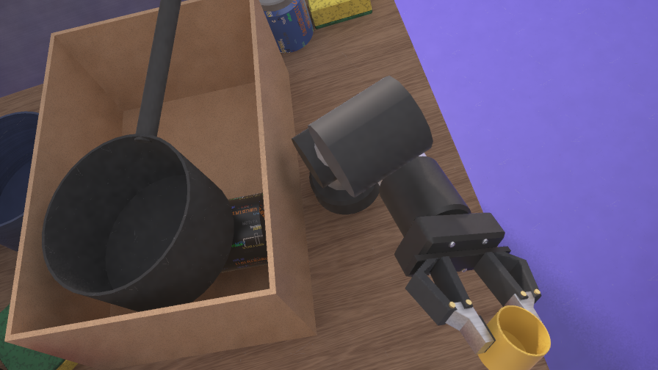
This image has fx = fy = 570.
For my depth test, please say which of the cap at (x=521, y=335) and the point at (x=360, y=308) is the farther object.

The point at (x=360, y=308)

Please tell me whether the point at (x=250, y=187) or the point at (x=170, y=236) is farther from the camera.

The point at (x=250, y=187)

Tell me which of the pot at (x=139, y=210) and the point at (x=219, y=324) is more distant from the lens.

The pot at (x=139, y=210)

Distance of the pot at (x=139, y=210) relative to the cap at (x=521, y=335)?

44.4 cm

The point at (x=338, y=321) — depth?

64.5 cm

